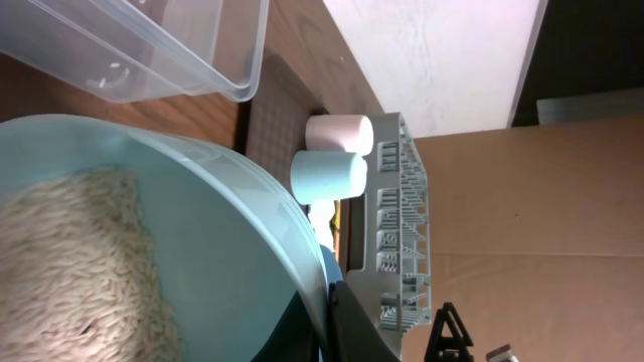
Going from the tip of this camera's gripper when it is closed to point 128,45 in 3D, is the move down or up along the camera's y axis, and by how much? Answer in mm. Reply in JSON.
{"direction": "up", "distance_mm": 94}

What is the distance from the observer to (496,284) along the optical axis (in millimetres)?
1006

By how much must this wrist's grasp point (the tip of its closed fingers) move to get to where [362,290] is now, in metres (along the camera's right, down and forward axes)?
(0.070, 0.162, 0.491)

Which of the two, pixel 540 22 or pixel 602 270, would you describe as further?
pixel 602 270

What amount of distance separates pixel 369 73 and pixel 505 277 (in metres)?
0.74

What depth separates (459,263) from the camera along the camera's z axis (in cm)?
105.9

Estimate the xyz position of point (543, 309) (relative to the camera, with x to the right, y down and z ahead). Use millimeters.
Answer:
(640, 373, 943)

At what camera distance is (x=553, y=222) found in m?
0.99

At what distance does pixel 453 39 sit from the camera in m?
0.67

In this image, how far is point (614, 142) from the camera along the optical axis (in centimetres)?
97.6

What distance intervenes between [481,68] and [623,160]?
0.58 metres

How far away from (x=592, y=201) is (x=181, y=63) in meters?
1.19

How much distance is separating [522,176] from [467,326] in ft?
1.67

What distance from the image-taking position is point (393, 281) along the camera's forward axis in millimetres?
574

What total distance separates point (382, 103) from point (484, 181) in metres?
0.46

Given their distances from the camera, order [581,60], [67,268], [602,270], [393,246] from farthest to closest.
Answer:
[602,270] > [581,60] > [393,246] > [67,268]

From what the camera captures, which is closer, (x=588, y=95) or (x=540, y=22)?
(x=540, y=22)

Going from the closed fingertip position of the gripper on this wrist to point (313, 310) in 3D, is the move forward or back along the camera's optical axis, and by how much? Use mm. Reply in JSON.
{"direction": "back", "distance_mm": 24}

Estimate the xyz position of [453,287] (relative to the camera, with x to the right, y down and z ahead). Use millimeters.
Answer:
(415, 341, 1049)

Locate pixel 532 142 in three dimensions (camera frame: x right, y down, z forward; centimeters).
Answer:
(68.3, -12.9, 106.4)

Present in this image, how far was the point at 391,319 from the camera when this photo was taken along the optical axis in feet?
1.85

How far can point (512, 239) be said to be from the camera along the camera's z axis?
1.02 metres

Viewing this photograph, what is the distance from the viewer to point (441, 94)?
88.6cm

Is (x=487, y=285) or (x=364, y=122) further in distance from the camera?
(x=487, y=285)

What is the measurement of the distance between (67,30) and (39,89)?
0.06 meters

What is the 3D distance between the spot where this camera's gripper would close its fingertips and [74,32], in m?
0.15

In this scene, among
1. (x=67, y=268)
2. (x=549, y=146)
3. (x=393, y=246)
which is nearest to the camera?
(x=67, y=268)
